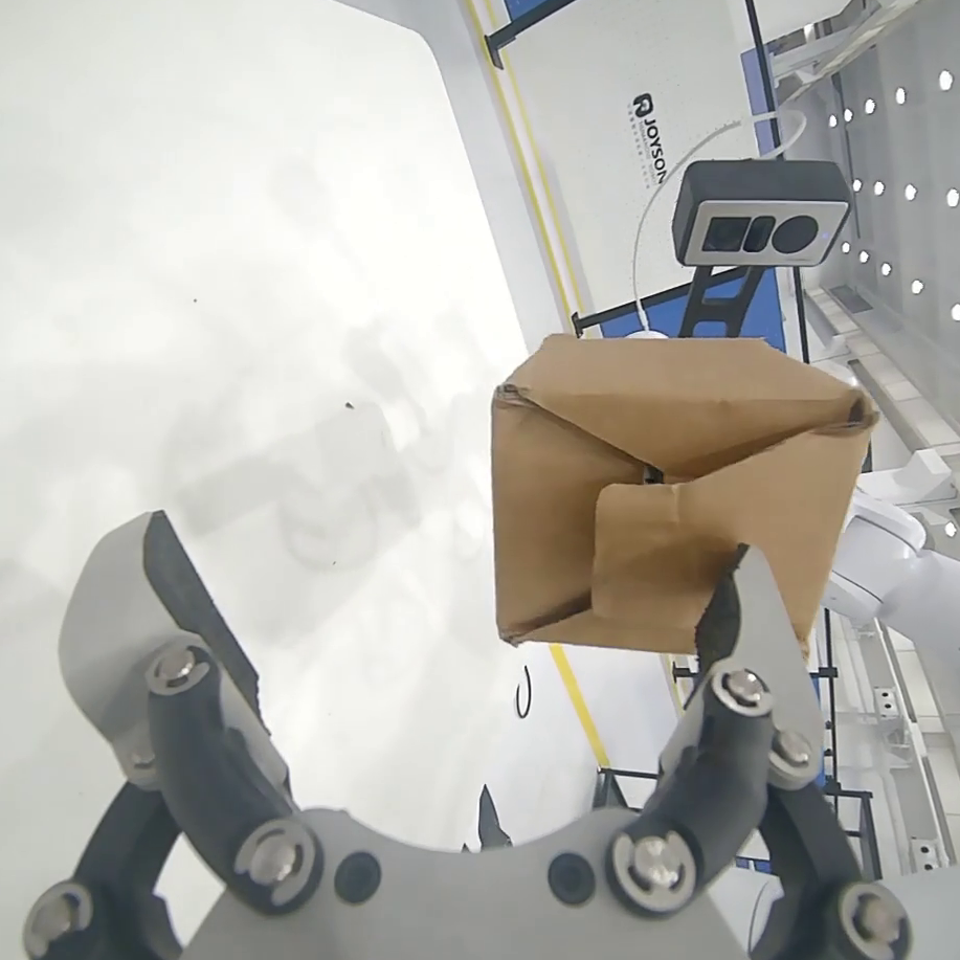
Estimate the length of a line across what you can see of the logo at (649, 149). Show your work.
Real span ≈ 39.8 cm
Endpoints: (638, 95), (657, 185)
Span in pixels = √((657 − 638)² + (185 − 95)²) = 92 px
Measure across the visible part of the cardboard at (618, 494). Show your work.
Real span ≈ 8.6 cm
Endpoints: (493, 492), (849, 499)
Span in pixels = √((849 − 493)² + (499 − 492)²) = 356 px
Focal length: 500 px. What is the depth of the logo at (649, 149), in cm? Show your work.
Distance from the camera = focal length × real span / span in pixels = 500 × 39.8 / 92 = 216.3 cm
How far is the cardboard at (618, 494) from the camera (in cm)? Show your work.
Distance from the camera = focal length × real span / span in pixels = 500 × 8.6 / 356 = 12.1 cm
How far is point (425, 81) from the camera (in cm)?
47.0
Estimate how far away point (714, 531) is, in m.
0.121
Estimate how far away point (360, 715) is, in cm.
31.0
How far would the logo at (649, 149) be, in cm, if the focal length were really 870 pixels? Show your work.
Distance from the camera = focal length × real span / span in pixels = 870 × 39.8 / 92 = 376.4 cm
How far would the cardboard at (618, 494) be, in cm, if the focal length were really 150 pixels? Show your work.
Distance from the camera = focal length × real span / span in pixels = 150 × 8.6 / 356 = 3.6 cm
